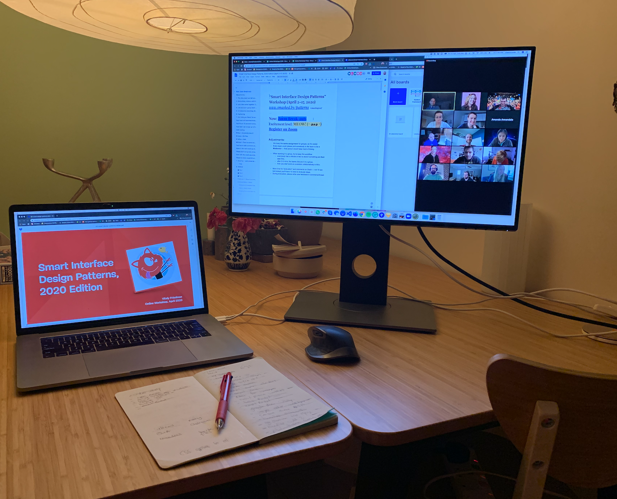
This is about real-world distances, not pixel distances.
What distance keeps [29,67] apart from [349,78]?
129 centimetres

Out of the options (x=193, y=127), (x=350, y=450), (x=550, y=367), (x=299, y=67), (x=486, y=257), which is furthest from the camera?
(x=193, y=127)

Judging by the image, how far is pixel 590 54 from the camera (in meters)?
1.11

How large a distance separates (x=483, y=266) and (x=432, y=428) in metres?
0.70

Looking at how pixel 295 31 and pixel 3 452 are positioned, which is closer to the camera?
pixel 3 452

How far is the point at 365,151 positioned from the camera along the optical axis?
1.03 m

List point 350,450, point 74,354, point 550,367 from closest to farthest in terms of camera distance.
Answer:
1. point 550,367
2. point 74,354
3. point 350,450

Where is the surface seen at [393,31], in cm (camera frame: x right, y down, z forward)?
(30, -77, 172)

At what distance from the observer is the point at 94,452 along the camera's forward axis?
559 millimetres

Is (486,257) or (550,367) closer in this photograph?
(550,367)

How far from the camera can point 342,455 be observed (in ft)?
5.01

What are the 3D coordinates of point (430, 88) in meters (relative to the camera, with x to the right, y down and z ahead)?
(0.25, -0.32, 0.98)

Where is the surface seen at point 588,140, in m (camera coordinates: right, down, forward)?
(0.65, -0.25, 1.13)

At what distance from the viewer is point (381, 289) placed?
112 cm

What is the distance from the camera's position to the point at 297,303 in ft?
3.67

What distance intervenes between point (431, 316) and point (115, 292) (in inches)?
26.0

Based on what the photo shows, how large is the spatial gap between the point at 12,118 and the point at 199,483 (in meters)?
1.65

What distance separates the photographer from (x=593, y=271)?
114 cm

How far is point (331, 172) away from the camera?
1.05 metres

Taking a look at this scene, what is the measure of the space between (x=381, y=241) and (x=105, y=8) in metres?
0.77

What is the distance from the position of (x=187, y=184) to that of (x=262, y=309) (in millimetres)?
1131

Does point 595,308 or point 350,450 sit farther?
point 350,450

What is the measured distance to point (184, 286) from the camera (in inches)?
39.3
